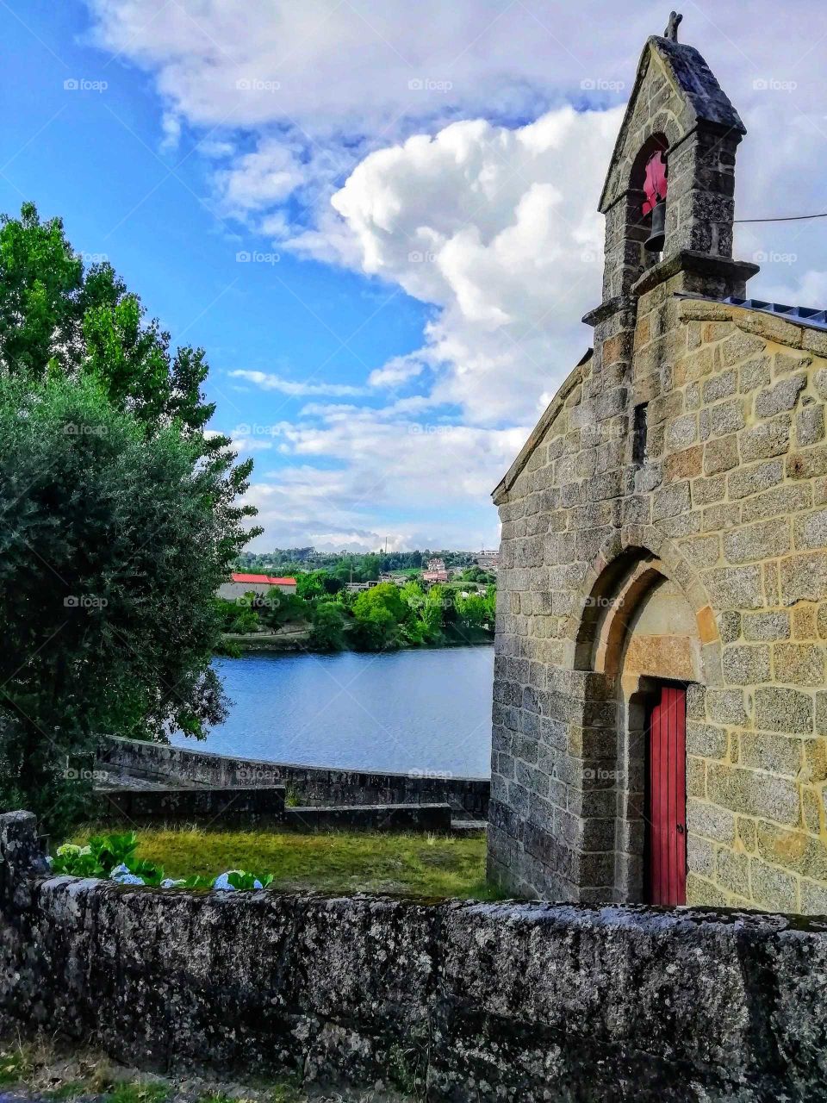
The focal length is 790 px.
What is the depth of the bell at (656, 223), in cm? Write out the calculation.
Endpoints: (661, 201), (653, 253)
Real size ≈ 38.5 cm
Apparent size = √((661 − 653)² + (253 − 201)²) = 53 px
Distance = focal length × real size / apparent size = 790 × 38.5 / 53 = 573.9 cm
